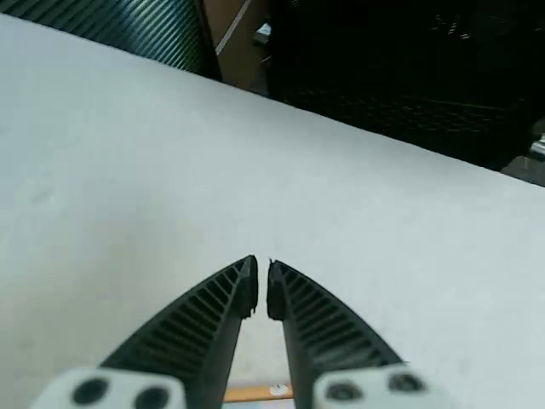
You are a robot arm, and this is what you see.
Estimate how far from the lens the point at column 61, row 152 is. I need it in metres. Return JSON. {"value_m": 0.401}
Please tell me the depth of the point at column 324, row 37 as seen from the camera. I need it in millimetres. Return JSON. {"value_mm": 509}
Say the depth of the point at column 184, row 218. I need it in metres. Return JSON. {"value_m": 0.370}
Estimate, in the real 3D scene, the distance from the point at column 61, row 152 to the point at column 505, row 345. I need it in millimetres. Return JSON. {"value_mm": 457}
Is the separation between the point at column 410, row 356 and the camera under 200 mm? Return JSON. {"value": false}
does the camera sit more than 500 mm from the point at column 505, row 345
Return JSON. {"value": false}
